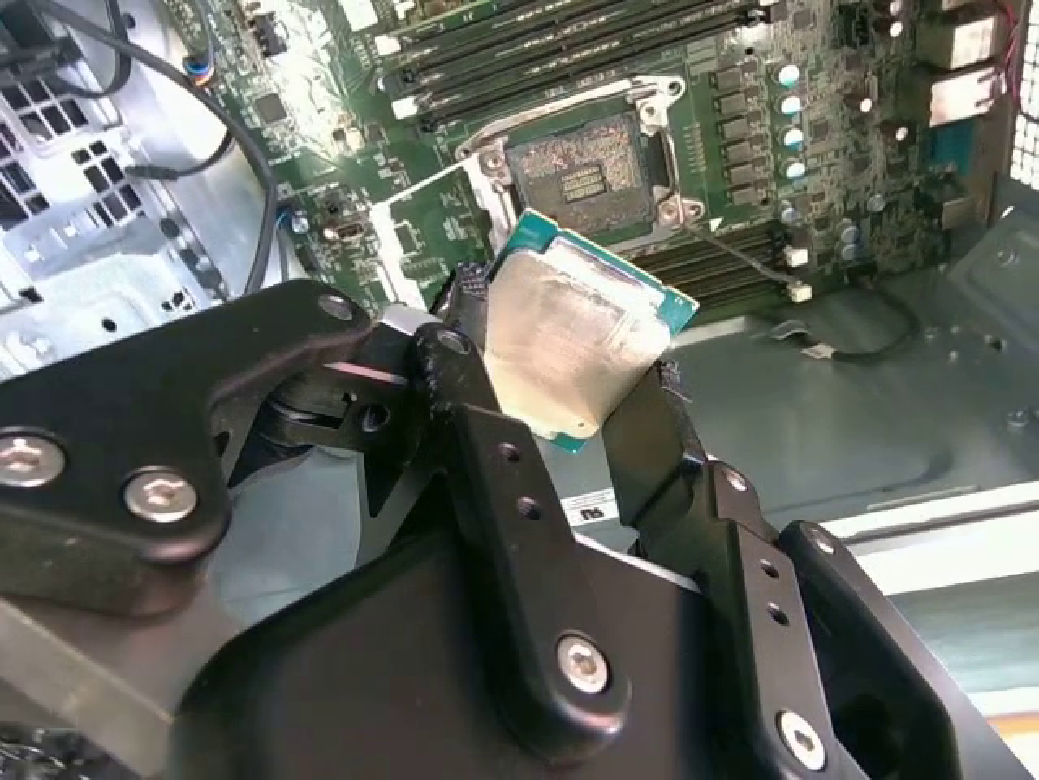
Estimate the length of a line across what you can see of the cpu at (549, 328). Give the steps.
Physical size ≈ 4.0 cm
Edge pixels: (488, 293), (637, 379)
Size in the image = √((637 − 488)² + (379 − 293)²) = 172 px
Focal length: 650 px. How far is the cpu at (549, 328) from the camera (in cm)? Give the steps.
Distance = focal length × physical size / size in the image = 650 × 4.0 / 172 = 15.1 cm
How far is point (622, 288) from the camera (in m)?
0.139
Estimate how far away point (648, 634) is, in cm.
7.9
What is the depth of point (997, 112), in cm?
24.8
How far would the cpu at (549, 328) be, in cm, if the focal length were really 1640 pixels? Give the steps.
Distance = focal length × physical size / size in the image = 1640 × 4.0 / 172 = 38.1 cm
